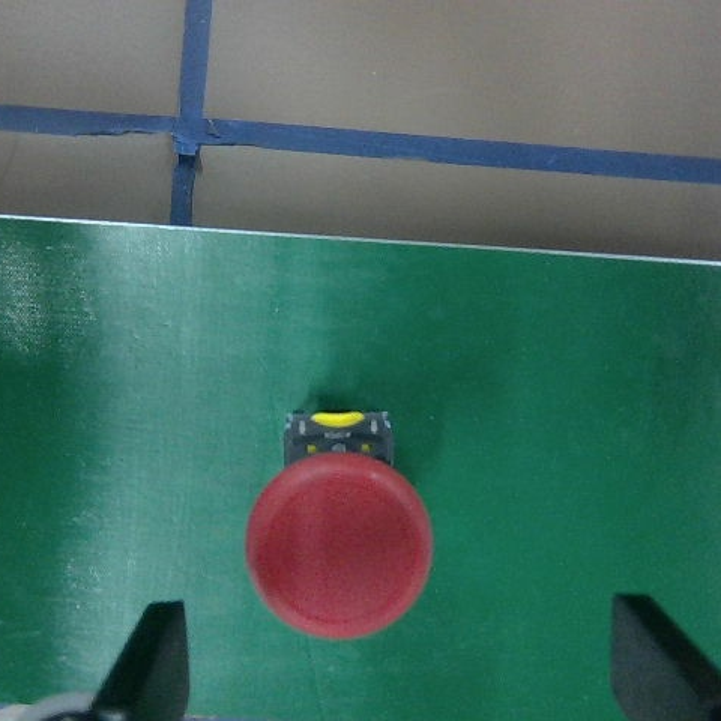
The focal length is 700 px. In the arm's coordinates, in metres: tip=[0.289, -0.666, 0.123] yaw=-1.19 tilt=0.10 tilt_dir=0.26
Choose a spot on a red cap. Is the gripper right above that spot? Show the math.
Red cap: pixel (337, 533)
Going straight down, the gripper lands at: (387, 581)
Error right in the image: about -0.013 m
Error up in the image: about 0.013 m
Image right, in the arm's axes = (cos(yaw), sin(yaw)) = (cos(-1.19), sin(-1.19)) = (0.372, -0.928)
Image up, in the arm's axes = (-sin(yaw), cos(yaw)) = (0.928, 0.372)
Move = error right * image right + error up * image up = -0.013 * (0.372, -0.928) + 0.013 * (0.928, 0.372) = (0.007, 0.017) m
New position = tip + move = (0.289, -0.666) + (0.007, 0.017) = (0.296, -0.649) m
Length of the move = sqrt(0.007^2 + 0.017^2) = 0.018 m
Lined up (within 0.02 m)? 0.018 < 0.02, so yes
